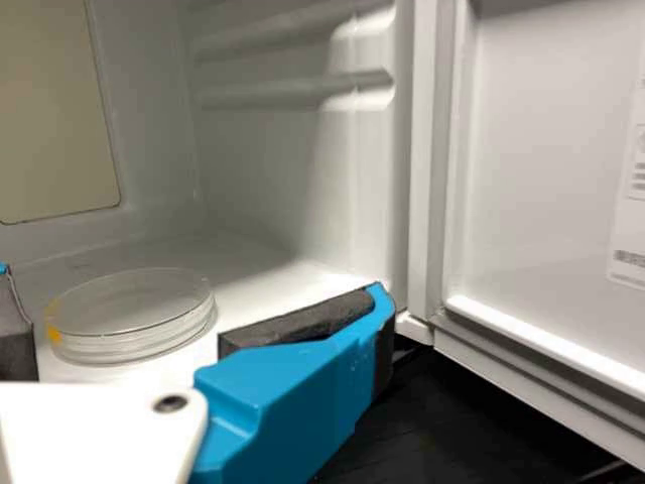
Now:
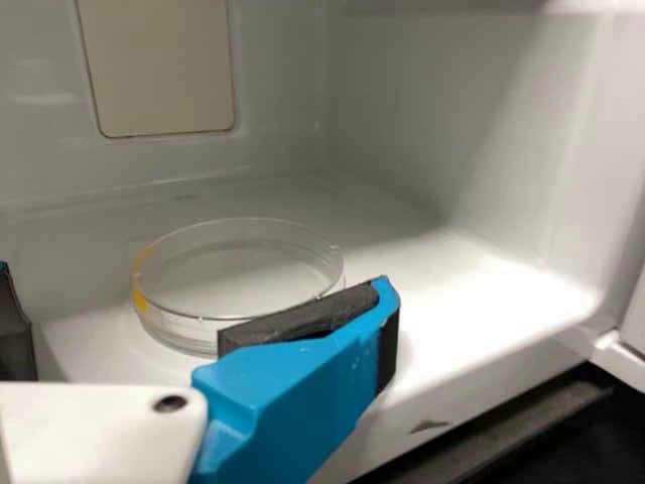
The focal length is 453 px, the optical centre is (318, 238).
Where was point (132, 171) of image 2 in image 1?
[31, 249]
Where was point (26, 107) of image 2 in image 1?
out of view
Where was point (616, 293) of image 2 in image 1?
[398, 282]
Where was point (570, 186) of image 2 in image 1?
[357, 216]
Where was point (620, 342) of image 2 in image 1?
[410, 315]
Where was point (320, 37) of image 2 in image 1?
[187, 126]
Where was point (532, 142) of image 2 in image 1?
[332, 190]
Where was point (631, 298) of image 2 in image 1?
[408, 284]
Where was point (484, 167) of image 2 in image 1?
[310, 211]
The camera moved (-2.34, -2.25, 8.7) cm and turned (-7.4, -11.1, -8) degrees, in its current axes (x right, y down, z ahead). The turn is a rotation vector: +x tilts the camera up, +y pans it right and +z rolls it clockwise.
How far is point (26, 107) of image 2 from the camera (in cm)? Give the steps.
Same point in image 1: out of view, so can't triangulate
Depth: about 28.3 cm
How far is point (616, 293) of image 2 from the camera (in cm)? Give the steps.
Same point in image 1: (398, 282)
Lens distortion: small
With the camera's turn undone = (398, 282) rotated by (7.4, 11.1, 8) degrees = (489, 242)
Shift in x = 489 - 616 = -127 px
Pixels from centre = 489 - 318 = 171 px
Depth = (focal length * move right - pixels from centre * move ahead) / shift = (453 * (-2.34) - 171 * 8.7) / (-127) = (-1060.02 - 1487.7) / (-127) = -2547.72 / (-127) = 20.1 cm
